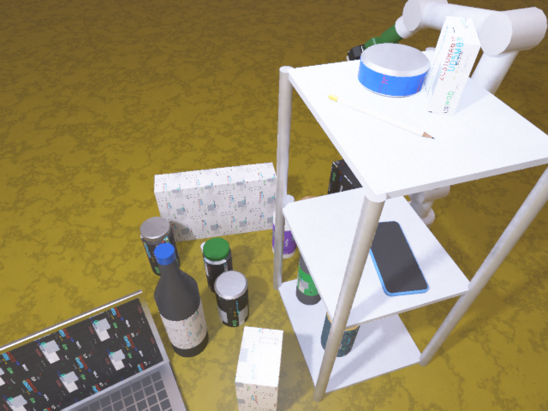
Tell me the distance from the camera to the box at (451, 65). Report lengths in centimetres. Answer in a sentence. The photo places the box at (451, 65) at a depth of 41.7 centimetres.
When you look at this photo, can you tell me which of the two, pixel (23, 273) or the phone at (396, 262), is positioned farther away from the camera that took it? Answer in a sentence. Of the pair pixel (23, 273) and the phone at (396, 262), the one farther out is pixel (23, 273).
Kindly provide the distance between the box at (451, 65) and the jar at (155, 236). Report lengths in centimetres. Answer in a sentence. As the crow flies, the box at (451, 65) to the jar at (155, 236) is 63.3 centimetres.
closer one? pixel (297, 322) / the bottle at (180, 305)
Answer in a sentence. Looking at pixel (297, 322) and the bottle at (180, 305), the camera sits closer to the bottle at (180, 305).
depth from camera for pixel (456, 211)
Report lengths in centimetres. Tell me briefly. The scene depth at pixel (456, 211) is 109.3 centimetres.
Find the distance between the jar at (155, 236) and the camera. Report lengths in centimetres. Answer in a sentence. The distance between the lens and the jar at (155, 236) is 82.1 centimetres.
In terms of distance to the camera, which is greater: pixel (310, 291) or pixel (104, 230)? Answer in a sentence. Of pixel (310, 291) and pixel (104, 230), the one farther from the camera is pixel (104, 230).
